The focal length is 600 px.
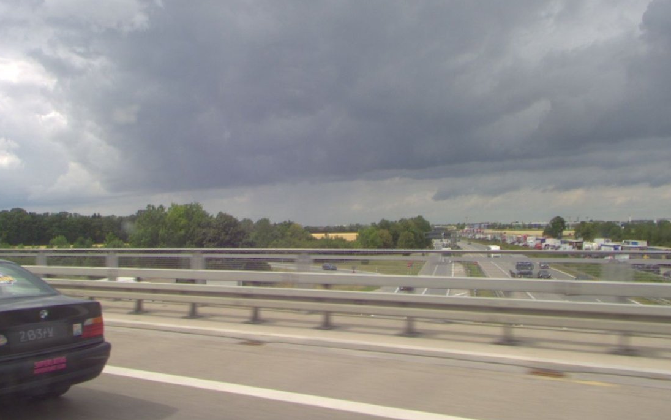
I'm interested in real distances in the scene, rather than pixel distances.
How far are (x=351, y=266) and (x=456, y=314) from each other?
2581 mm

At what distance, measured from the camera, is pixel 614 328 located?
7.35 meters

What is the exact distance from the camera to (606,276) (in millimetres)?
8585

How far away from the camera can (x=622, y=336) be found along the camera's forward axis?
754 cm

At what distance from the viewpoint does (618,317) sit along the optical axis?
7.40 metres

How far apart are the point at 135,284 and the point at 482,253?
603 centimetres

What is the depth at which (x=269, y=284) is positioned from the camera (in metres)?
10.9

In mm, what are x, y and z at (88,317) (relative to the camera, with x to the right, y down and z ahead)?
(-1783, 748, 4147)

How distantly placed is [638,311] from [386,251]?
3783 mm

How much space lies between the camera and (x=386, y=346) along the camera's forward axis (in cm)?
800

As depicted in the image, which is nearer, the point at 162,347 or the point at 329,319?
the point at 162,347

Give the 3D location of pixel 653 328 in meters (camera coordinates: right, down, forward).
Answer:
(3.56, 1.30, 7.18)

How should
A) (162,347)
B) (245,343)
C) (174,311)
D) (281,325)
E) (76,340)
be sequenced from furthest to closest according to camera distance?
(174,311) → (281,325) → (245,343) → (162,347) → (76,340)

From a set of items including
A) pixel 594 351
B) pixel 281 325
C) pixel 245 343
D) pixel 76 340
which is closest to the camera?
pixel 76 340

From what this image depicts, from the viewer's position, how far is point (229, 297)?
9.78m

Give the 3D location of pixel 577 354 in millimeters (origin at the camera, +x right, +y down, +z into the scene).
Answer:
(2864, 1675, 7512)

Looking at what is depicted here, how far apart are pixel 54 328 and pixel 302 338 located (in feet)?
16.2

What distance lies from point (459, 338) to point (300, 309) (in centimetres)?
233

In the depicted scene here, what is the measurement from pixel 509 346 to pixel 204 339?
4353mm

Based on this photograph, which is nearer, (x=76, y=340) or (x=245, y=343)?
(x=76, y=340)

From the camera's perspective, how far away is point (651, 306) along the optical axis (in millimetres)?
8317

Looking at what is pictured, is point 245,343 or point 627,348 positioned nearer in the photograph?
point 627,348

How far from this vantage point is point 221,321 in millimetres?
9952
